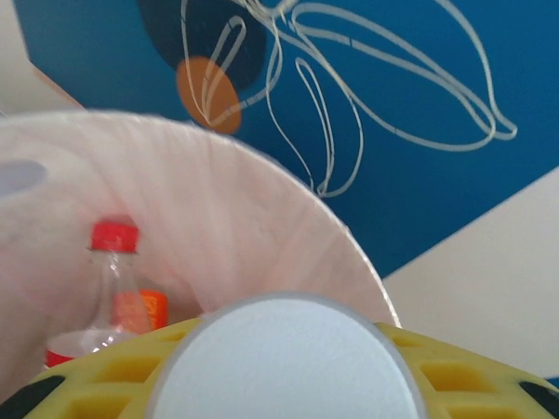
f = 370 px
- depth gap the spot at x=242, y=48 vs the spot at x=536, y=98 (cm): 7
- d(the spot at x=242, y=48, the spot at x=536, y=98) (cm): 16
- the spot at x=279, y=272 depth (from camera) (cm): 25
